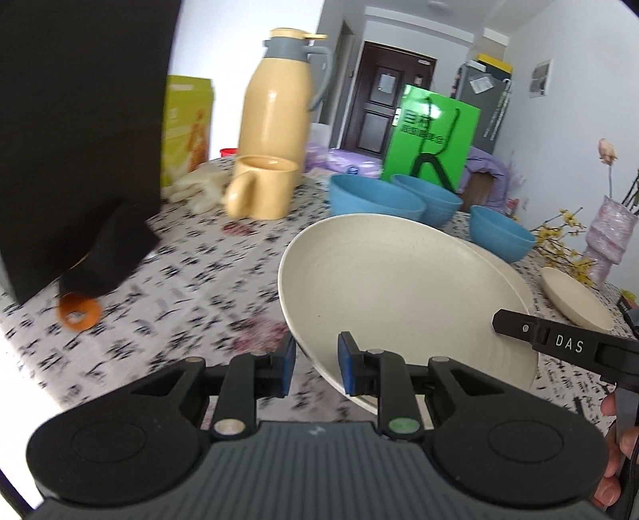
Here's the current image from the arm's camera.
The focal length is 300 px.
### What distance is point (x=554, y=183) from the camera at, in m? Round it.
Approximately 1.38 metres.

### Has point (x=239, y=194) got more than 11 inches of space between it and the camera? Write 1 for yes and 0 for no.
1

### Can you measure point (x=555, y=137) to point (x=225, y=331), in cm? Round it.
Approximately 223 centimetres.

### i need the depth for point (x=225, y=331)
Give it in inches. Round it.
Approximately 9 inches.

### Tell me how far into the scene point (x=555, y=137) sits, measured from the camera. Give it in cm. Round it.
Approximately 138 centimetres.

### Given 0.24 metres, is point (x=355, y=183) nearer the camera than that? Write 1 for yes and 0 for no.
0

